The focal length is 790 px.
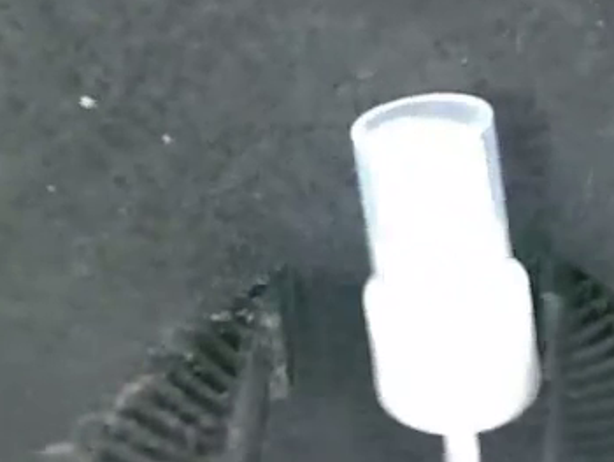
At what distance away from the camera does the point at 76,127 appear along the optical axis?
11.0 cm

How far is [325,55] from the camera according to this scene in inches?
4.08

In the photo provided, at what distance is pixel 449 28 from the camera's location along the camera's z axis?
0.101 meters

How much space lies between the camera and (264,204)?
0.377 ft

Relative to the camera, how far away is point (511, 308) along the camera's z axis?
0.100 meters

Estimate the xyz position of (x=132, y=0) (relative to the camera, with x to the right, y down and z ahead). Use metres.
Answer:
(-0.022, -0.029, 0.101)

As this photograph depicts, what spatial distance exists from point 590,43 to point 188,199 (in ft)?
0.194

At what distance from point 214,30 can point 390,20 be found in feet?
0.074

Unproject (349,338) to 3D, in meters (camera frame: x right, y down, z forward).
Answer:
(0.007, 0.017, 0.126)

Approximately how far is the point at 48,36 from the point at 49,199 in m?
0.024

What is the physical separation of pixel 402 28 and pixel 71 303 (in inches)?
2.52

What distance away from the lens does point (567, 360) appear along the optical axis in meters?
0.101

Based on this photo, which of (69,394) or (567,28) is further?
(69,394)

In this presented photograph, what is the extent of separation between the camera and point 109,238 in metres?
0.118

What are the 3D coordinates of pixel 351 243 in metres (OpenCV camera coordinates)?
(0.007, 0.002, 0.117)

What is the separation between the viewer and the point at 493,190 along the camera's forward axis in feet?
0.322

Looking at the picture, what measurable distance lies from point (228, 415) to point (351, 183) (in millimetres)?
36

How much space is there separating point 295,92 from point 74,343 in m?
0.054

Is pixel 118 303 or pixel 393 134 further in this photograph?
pixel 118 303

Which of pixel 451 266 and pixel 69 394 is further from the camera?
pixel 69 394

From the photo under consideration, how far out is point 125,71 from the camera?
0.347 feet
